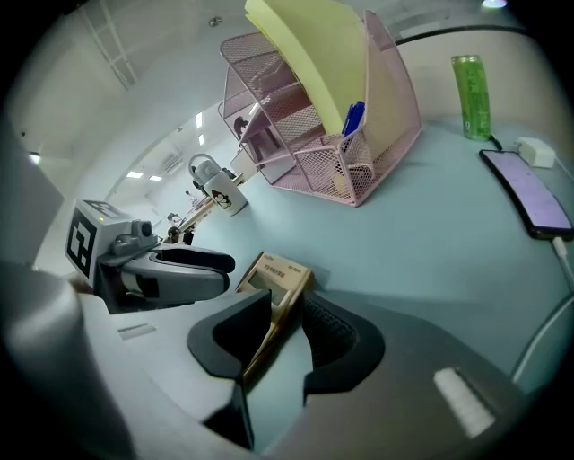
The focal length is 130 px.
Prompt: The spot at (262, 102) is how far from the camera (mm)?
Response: about 143 mm

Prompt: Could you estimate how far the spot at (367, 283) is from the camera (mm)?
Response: about 93 mm

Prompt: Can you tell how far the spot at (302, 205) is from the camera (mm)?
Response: about 231 mm

